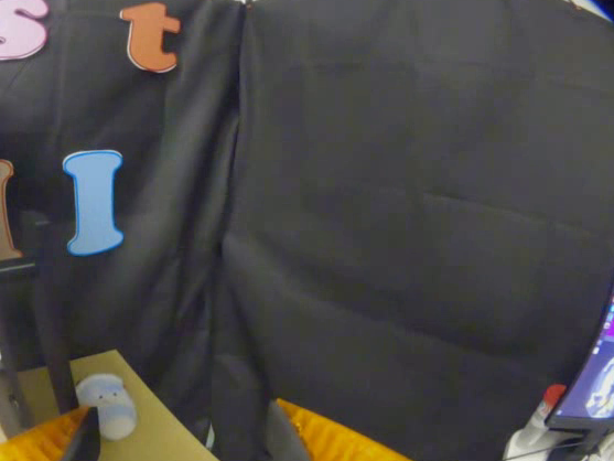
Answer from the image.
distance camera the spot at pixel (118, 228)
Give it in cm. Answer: The spot at pixel (118, 228) sits about 100.7 cm away.
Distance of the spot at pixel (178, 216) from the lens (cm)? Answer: Roughly 107.9 cm from the viewpoint.
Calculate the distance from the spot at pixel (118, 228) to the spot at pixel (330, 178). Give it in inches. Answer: It comes to 26.0 in.
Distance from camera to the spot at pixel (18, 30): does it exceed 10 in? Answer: yep
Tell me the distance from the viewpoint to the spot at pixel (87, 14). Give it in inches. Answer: Estimated at 29.2 in.
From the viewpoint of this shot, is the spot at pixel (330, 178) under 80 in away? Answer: yep
